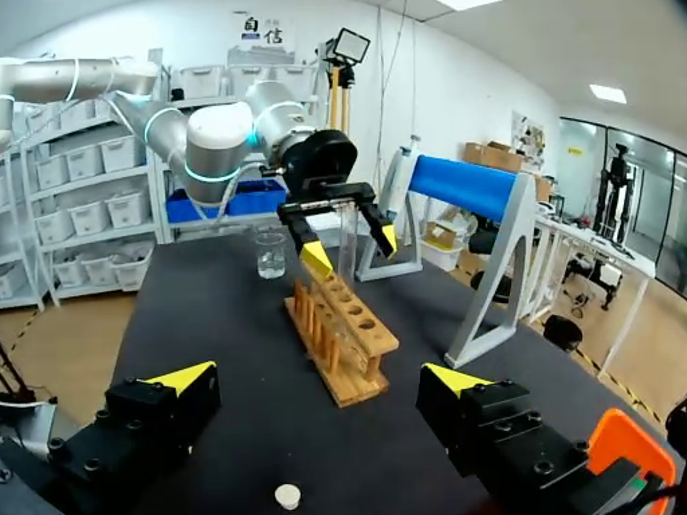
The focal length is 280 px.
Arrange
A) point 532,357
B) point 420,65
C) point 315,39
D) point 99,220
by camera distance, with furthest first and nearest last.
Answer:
point 420,65 > point 315,39 > point 99,220 > point 532,357

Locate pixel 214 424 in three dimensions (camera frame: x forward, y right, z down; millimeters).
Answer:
(255, -143, 189)

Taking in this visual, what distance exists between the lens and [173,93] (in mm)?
1559

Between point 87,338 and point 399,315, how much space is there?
1.95m

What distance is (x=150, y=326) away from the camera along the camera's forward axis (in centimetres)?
39.6

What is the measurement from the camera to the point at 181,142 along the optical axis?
42.2 centimetres

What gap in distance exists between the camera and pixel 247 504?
0.566ft

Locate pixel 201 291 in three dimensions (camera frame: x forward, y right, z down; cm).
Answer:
(52.1, -28.6, 6.8)

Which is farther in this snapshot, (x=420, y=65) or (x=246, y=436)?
(x=420, y=65)

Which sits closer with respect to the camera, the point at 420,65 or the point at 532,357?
the point at 532,357

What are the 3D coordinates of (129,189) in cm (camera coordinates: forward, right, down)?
(176.9, -171.9, -57.6)

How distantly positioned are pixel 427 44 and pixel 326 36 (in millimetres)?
1253

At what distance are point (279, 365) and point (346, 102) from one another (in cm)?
237.1

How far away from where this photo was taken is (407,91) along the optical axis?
2.62 meters

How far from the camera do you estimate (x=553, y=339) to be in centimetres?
120.7

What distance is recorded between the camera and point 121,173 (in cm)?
141.3

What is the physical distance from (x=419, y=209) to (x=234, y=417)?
10.275 feet

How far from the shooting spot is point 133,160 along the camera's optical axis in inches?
57.43

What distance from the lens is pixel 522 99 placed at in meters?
3.39

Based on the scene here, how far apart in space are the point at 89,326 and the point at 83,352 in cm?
29.5

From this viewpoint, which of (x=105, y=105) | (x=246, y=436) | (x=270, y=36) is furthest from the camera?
(x=270, y=36)

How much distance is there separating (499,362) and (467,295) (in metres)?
0.21

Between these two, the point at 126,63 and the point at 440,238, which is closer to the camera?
the point at 126,63
